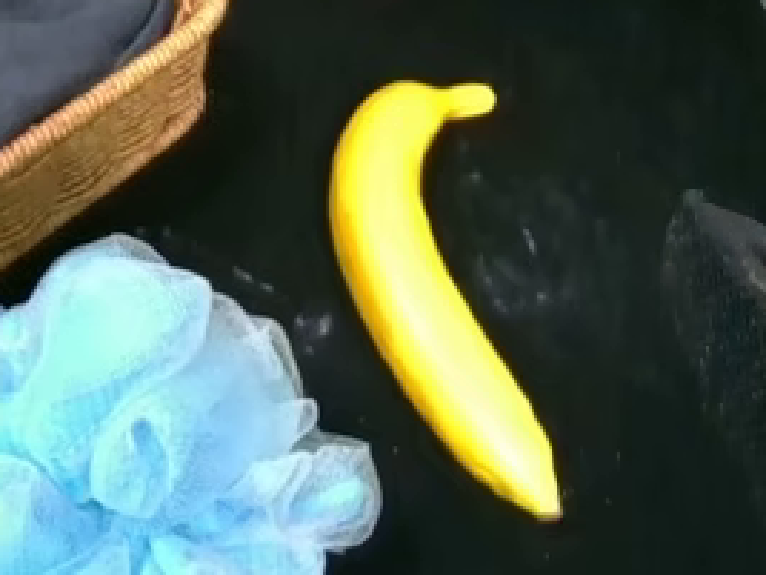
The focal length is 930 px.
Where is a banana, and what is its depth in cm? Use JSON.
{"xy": [433, 347], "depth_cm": 33.4}
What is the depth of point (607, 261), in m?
0.392
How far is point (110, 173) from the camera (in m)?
0.358
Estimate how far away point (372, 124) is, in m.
0.369
